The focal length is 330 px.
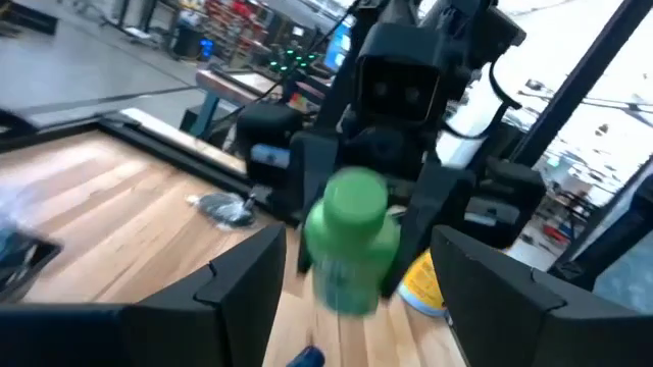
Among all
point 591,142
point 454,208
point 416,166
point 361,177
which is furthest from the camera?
point 591,142

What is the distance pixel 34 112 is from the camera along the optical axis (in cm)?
224.2

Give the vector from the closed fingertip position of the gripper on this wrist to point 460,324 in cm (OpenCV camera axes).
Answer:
(2.4, 1.7, -2.4)

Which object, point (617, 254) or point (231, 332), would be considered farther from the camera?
point (617, 254)

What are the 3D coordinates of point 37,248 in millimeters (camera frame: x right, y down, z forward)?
(-249, 53, 279)

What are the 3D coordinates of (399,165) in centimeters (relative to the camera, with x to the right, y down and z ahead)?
(4.5, -1.3, 20.8)

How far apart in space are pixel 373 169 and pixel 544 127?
0.52m

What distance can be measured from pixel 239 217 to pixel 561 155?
4.16m

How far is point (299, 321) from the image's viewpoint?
426 mm

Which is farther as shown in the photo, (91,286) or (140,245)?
(140,245)

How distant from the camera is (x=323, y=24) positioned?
14.400 ft

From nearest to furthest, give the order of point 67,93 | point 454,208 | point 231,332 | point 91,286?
point 231,332, point 454,208, point 91,286, point 67,93

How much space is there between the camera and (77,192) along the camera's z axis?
43.5 centimetres

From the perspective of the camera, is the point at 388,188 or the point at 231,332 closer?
the point at 231,332

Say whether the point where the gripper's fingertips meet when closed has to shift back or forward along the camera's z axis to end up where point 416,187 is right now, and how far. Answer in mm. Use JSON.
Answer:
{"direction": "forward", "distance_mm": 75}

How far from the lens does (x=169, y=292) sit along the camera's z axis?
0.207ft

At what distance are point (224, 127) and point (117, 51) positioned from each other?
3.42 m

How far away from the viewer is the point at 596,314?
5.2cm

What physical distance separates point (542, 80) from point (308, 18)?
2.96 m

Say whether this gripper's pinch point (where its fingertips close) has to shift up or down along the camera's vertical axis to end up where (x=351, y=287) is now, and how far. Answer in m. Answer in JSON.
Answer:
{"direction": "down", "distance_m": 0.025}

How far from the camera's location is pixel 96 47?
4179 mm

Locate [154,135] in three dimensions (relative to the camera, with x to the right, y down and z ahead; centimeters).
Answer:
(-35.0, -10.3, 66.2)

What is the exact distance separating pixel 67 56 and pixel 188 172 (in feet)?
13.04

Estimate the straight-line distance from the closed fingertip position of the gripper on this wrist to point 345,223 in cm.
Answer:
1.0

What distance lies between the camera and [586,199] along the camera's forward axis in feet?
11.70

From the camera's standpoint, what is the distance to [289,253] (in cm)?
55.4

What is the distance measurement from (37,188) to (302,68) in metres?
1.56
